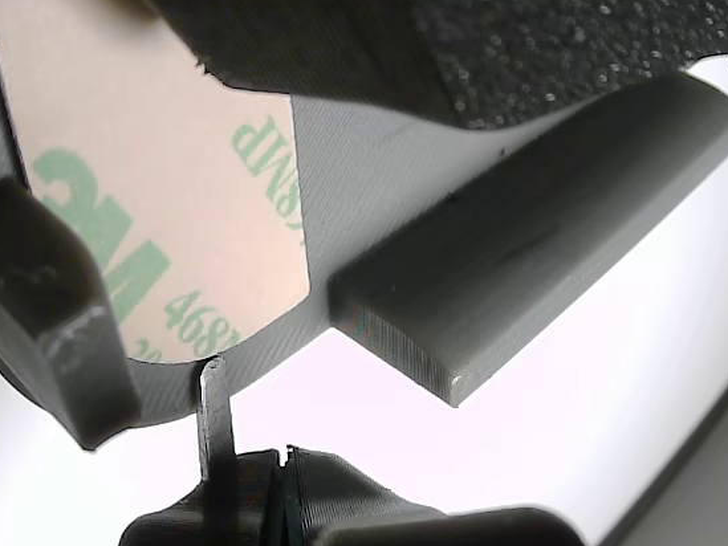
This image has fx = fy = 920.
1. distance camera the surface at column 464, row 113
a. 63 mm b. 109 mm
a.
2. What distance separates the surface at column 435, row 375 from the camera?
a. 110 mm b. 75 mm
a.
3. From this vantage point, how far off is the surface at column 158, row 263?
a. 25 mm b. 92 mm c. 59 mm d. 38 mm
b.
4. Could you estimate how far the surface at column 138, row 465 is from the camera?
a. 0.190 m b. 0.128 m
a.
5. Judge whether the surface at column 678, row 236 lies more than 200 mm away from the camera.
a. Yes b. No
a.
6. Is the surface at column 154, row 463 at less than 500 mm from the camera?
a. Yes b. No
a.
